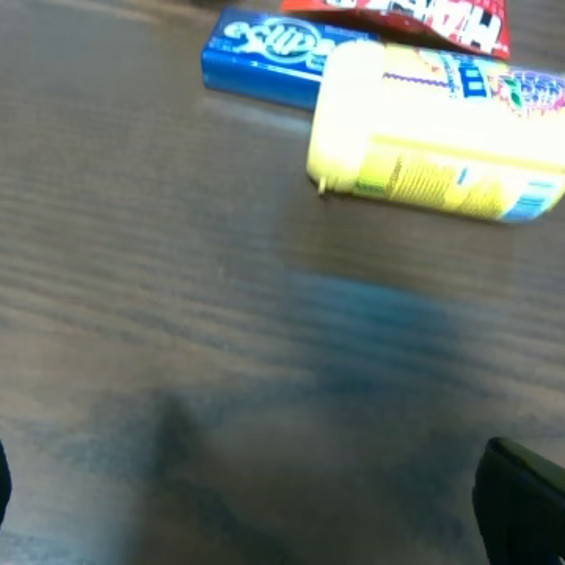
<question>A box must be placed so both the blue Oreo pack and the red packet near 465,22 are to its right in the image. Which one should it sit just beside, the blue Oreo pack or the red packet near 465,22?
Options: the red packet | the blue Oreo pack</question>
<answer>the blue Oreo pack</answer>
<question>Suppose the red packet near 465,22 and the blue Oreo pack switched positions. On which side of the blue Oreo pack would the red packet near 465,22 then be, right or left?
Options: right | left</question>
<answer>left</answer>
